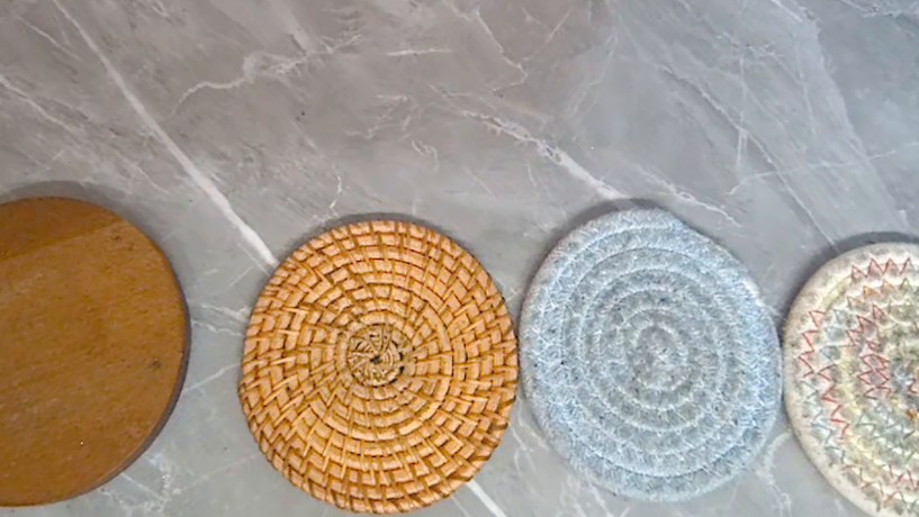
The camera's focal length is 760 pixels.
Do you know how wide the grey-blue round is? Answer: Something like 10.2 cm.
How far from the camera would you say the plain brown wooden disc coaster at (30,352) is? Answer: Estimated at 28.2 cm.
